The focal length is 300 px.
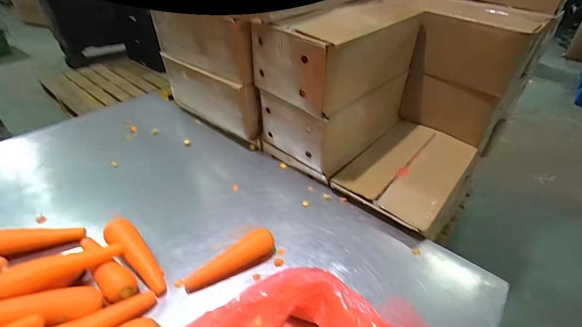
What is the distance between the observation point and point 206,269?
1.947 ft

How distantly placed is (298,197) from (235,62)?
0.377 meters

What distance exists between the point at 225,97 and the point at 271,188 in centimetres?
28.8

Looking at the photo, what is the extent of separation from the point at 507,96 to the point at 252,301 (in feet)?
3.257

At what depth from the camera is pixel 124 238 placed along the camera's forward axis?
62.2 cm

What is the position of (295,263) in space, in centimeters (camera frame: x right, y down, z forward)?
(1.0, 20.5, 62.9)

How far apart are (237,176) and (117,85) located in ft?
7.289

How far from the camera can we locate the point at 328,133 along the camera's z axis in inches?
28.50

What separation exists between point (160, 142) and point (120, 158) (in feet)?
0.399

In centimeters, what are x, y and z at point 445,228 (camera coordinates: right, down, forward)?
(75.3, 31.6, 145.4)

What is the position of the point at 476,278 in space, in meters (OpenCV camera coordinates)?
(0.373, 0.230, 0.597)

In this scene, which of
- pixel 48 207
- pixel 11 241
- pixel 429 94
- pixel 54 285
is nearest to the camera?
pixel 54 285

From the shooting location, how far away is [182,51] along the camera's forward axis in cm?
89.8

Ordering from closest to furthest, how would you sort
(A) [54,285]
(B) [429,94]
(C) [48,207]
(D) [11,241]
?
(A) [54,285], (D) [11,241], (C) [48,207], (B) [429,94]

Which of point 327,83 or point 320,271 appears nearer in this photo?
point 320,271

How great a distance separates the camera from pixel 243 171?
884 mm

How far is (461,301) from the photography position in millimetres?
567

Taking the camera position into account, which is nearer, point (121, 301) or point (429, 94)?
point (121, 301)

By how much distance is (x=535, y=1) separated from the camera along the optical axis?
2.674 ft

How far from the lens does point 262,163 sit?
89.4 centimetres

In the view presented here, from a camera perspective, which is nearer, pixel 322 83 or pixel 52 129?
pixel 322 83

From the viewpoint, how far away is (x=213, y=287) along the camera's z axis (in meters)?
0.601

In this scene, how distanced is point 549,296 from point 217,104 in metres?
1.666
